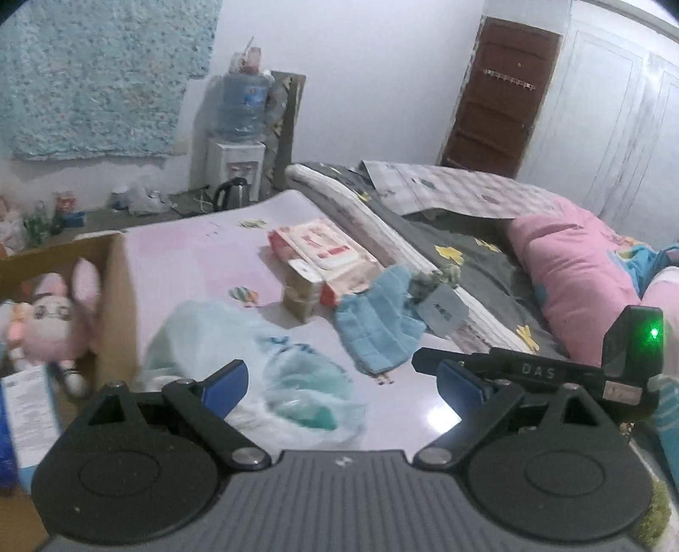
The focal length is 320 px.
Which is the more faraway one, the kettle located at <231, 192> or the crumpled pale plastic bag located at <270, 364>?

the kettle

how far away is the point located at <581, 272> from the camera in this shot

approximately 46.8 centimeters

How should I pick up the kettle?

Grip it by its handle and keep it upright in case there is hot water inside.

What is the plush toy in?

An open cardboard box

How far is the blue cloth located at <377, 323> from me, looking through this camera?

approximately 43.7 centimeters

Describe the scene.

A pale pink table holds a plastic bag, a red-and-white pack, a small box and a blue cloth, with an open cardboard box holding a pink plush toy at the left. Behind it are a water dispenser and a bed with rumpled bedding. A brown door and pale cupboard doors are at the back right.

Which is closest to the camera between the brown door located at <496, 102> and the cardboard box located at <121, 297>?

the cardboard box

